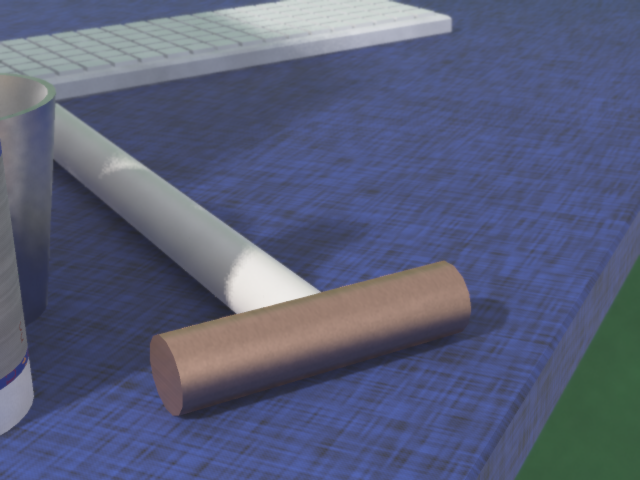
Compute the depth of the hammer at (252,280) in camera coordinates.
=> The hammer at (252,280) sits about 41.2 centimeters away.
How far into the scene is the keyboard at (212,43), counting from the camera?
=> Roughly 79.8 centimeters from the viewpoint.
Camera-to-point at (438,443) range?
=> Estimated at 35.3 centimeters.
